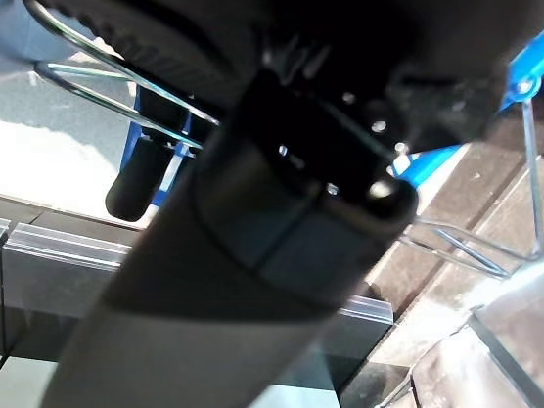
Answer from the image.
viewer distance to pixel <11, 301>: 53.7 cm
distant one of pixel <383, 338>, pixel <77, 251>: pixel <383, 338>
pixel <27, 319>/pixel <464, 172> farther from lens: pixel <464, 172>
pixel <52, 125> camera distance: 54.8 cm
depth reading for pixel <38, 233>: 52.4 cm
pixel <11, 301> to pixel <464, 172> straight line: 96.9 cm
